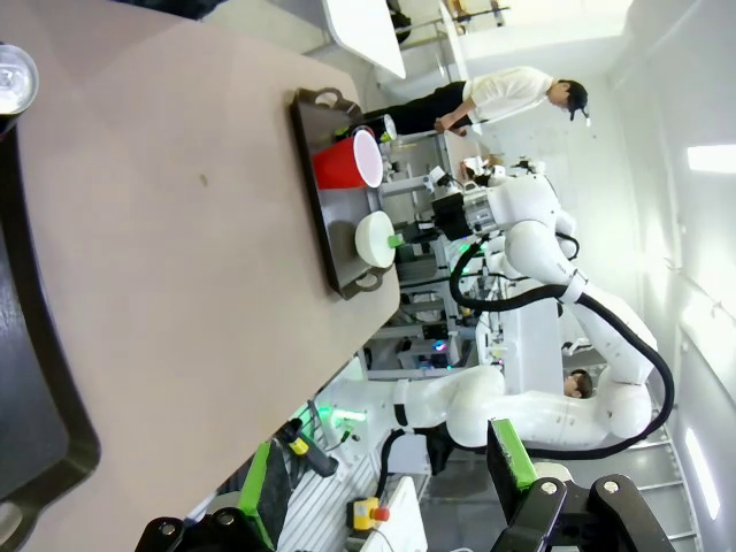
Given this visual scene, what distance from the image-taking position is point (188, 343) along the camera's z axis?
0.438 metres

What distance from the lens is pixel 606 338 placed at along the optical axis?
2.263 ft

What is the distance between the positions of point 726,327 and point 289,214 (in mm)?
3324

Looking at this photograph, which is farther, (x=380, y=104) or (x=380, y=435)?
(x=380, y=104)

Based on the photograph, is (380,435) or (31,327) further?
(380,435)

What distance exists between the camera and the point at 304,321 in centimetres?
66.2

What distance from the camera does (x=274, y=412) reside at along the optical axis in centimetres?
56.0

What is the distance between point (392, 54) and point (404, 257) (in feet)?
4.335

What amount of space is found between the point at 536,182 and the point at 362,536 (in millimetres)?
938

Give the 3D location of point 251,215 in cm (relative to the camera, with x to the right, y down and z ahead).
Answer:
(-16.3, -9.4, 56.6)

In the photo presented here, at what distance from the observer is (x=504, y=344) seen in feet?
8.389

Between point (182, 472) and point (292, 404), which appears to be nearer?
point (182, 472)

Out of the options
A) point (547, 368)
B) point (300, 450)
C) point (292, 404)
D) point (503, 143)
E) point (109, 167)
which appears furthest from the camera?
point (503, 143)

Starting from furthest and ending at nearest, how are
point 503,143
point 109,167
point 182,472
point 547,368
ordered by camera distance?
1. point 503,143
2. point 547,368
3. point 182,472
4. point 109,167

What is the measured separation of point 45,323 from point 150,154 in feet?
0.743

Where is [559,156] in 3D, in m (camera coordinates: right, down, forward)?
(2.005, -1.310, 3.921)

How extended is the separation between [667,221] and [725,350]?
1.412 m

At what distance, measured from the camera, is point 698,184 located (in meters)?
2.566

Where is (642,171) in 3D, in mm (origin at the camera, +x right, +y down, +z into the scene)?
(2822, -1135, 3540)

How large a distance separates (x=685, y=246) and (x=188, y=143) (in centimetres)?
387.6

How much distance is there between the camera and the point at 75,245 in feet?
1.046

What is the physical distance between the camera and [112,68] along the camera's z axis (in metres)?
0.351

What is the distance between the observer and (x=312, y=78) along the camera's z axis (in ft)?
2.507
